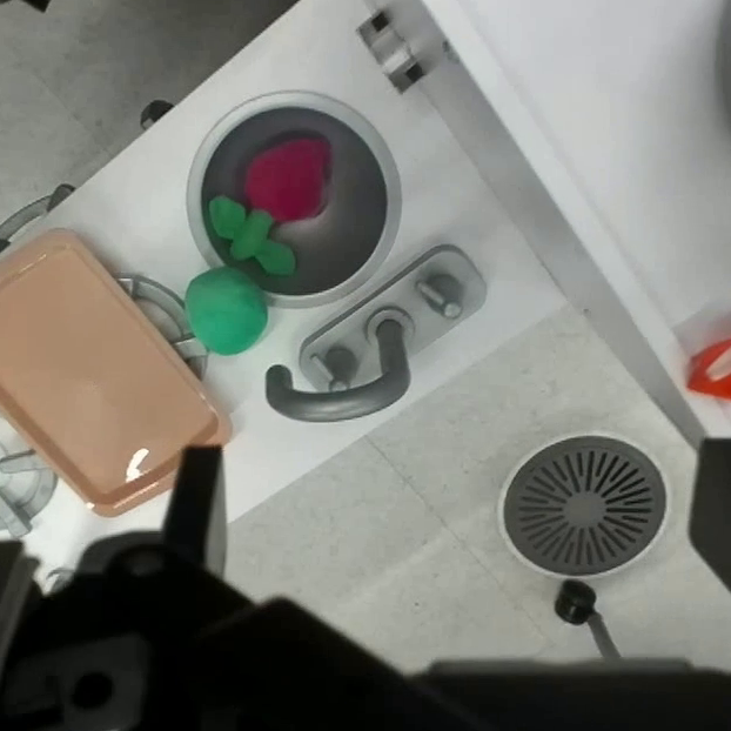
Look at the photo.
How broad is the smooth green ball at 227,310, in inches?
Around 2.7in

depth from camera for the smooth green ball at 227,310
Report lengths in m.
Around 0.648m

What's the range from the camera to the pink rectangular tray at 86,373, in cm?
Around 69.7cm

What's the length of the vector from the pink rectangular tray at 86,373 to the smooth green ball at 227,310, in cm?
Around 13.6cm

